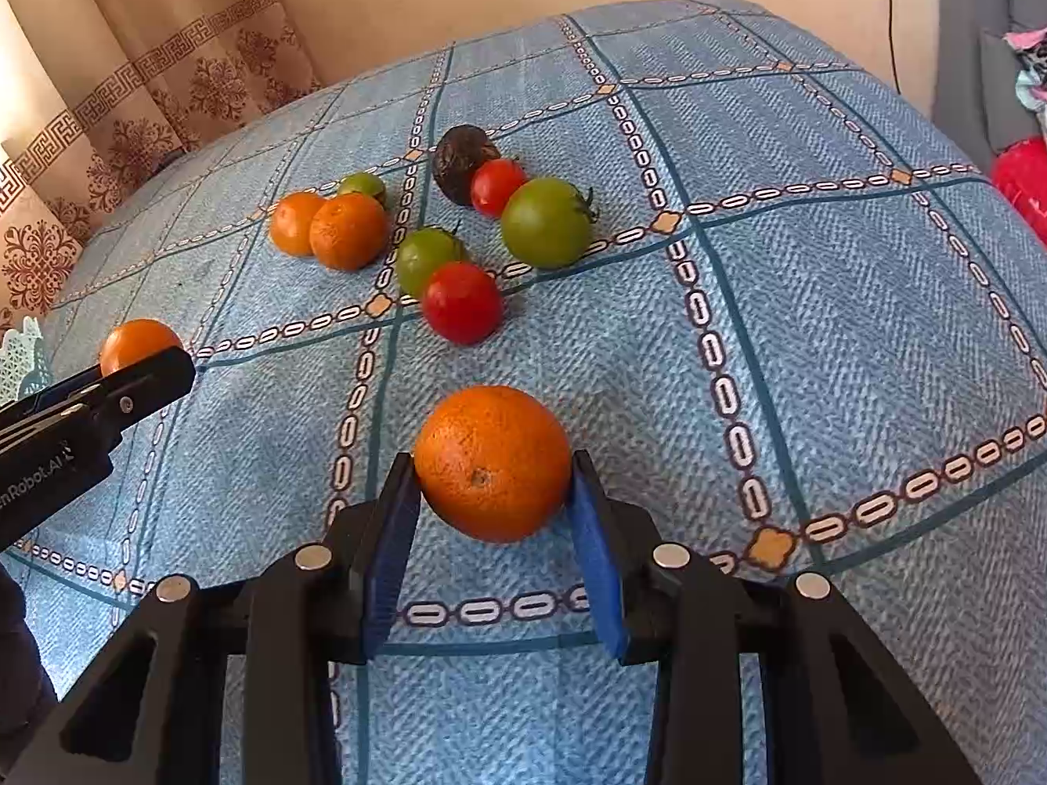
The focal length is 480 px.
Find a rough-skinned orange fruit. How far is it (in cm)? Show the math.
Position in the image: (489, 453)
Endpoints: (431, 415), (555, 511)
Apparent size = sqrt((555 - 431)^2 + (511 - 415)^2) = 157 px
Physical size ≈ 3.7 cm
Depth = focal length * physical size / apparent size = 480 * 3.7 / 157 = 11.3 cm
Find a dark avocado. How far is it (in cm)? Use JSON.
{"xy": [463, 149], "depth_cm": 21.3}
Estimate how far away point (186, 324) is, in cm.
25.8
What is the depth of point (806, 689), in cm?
4.2
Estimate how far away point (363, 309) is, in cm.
21.2
